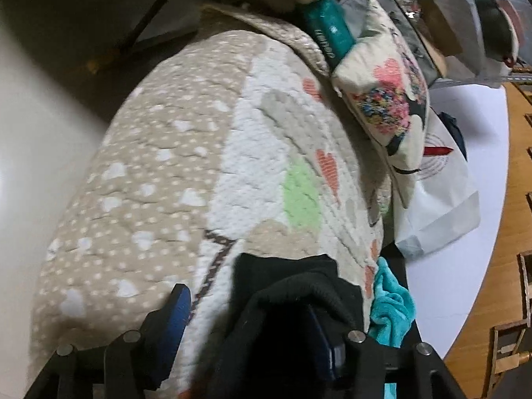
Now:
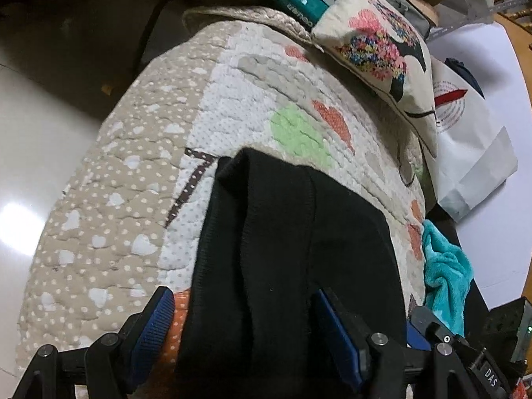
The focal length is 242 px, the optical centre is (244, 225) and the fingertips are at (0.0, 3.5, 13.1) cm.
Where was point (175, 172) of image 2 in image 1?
[194, 261]
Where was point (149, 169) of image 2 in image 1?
[165, 255]
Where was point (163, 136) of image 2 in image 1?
[179, 208]
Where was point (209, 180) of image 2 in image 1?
[227, 270]
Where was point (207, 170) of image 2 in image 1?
[226, 258]
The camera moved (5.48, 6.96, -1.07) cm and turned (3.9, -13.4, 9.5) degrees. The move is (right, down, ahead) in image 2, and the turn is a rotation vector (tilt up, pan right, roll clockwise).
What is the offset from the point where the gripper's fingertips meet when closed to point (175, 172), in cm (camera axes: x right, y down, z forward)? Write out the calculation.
In image 1: (194, 261)
Lens distortion: small
Without the rotation = (194, 261) rotated by (-3.9, 13.4, -9.5) degrees = (259, 280)
Shift in y = 280 - 172 = 108 px
Pixels from centre = 280 - 225 = 55 px
Depth = (focal length × move down - pixels from centre × move ahead) / shift = (242 × 6.96 - 55 × (-1.07)) / 108 = (1684.32 - (-58.85)) / 108 = 1743.17 / 108 = 16.1 cm
Right of the camera ≈ -4.8 cm
Down from the camera ≈ -3.7 cm
Offset = (right, down, depth) - fingertips = (-4.8, -3.7, 16.1) - (0.0, 3.5, 13.1) = (-4.8, -7.2, 3.0) cm
Between the fingers? no
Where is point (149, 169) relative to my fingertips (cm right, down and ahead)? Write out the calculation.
In image 1: (165, 255)
Lens distortion: small
Without the rotation = (165, 255) rotated by (-3.9, 13.4, -9.5) degrees = (230, 278)
Shift in y = 278 - 169 = 109 px
Pixels from centre = 278 - 225 = 53 px
Depth = (focal length × move down - pixels from centre × move ahead) / shift = (242 × 6.96 - 53 × (-1.07)) / 109 = (1684.32 - (-56.71)) / 109 = 1741.03 / 109 = 16.0 cm
Right of the camera ≈ -6.8 cm
Down from the camera ≈ -4.0 cm
Offset = (right, down, depth) - fingertips = (-6.8, -4.0, 16.0) - (0.0, 3.5, 13.1) = (-6.8, -7.5, 2.9) cm
Between the fingers? no
